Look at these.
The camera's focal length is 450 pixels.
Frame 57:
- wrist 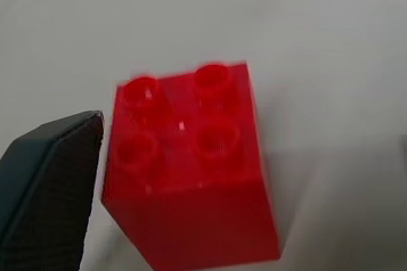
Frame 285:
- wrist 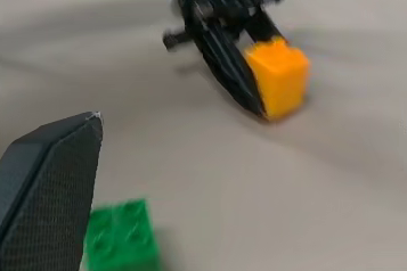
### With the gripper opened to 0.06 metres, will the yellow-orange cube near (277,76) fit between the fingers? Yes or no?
yes

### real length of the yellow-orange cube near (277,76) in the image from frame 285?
approximately 0.051 metres

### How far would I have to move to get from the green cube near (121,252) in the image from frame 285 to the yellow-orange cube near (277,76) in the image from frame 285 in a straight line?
approximately 0.144 metres

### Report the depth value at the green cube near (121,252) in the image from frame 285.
approximately 0.187 metres

